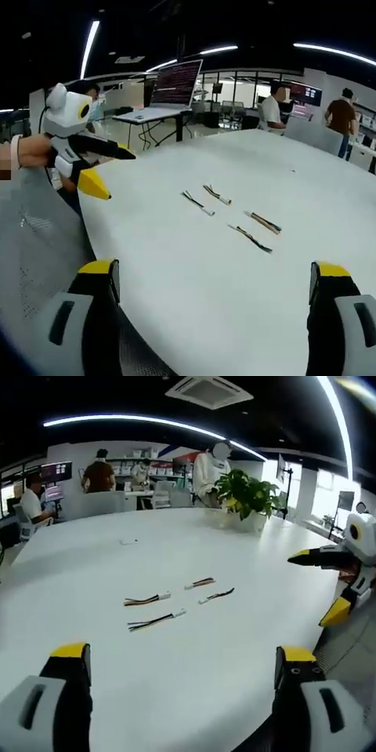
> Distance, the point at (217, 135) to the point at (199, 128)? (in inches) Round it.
Approximately 166 inches
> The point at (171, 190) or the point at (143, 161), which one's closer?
The point at (171, 190)
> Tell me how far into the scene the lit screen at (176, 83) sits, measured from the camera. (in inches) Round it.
Approximately 28 inches
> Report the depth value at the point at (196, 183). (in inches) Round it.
Approximately 17 inches
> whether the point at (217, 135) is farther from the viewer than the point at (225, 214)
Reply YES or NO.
YES
